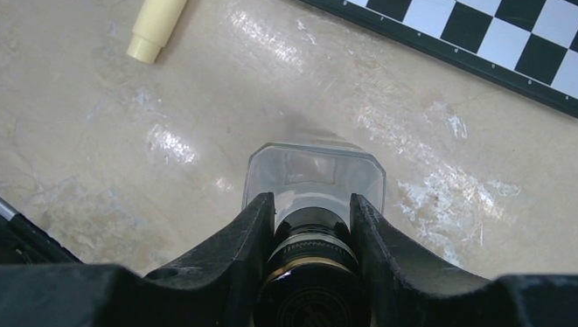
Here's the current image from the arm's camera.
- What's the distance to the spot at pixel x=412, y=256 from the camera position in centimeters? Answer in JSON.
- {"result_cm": 8.1}
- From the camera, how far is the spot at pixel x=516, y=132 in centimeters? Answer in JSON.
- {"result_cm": 34.1}
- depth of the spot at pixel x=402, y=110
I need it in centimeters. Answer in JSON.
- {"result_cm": 35.2}
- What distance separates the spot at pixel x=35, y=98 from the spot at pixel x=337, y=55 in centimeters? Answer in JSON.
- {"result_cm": 30.7}
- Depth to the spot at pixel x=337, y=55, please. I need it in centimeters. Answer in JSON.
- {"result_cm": 35.4}
